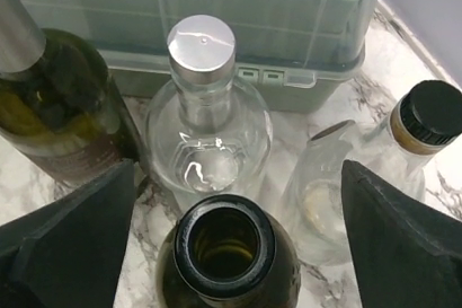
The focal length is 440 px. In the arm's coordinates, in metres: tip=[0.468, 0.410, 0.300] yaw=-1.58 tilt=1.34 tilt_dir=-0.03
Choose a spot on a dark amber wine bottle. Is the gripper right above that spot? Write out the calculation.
Dark amber wine bottle: at (51, 97)
Where the gripper would land: (225, 275)
Gap right in the image ≈ -0.098 m
Gap up in the image ≈ 0.065 m
Image right, in the arm's axes = (cos(yaw), sin(yaw)) = (cos(-1.58), sin(-1.58)) = (-0.009, -1.000)
Image up, in the arm's axes = (-sin(yaw), cos(yaw)) = (1.000, -0.009)
Move = gap right × image right + gap up × image up = -0.098 × (-0.009, -1.000) + 0.065 × (1.000, -0.009) = (0.066, 0.097) m
Goal = tip + move = (0.468, 0.410) + (0.066, 0.097) = (0.534, 0.507) m
Distance to move = √(0.066² + 0.097²) = 0.117 m
Lined up (within 0.02 m)? 0.117 ≥ 0.02, so no
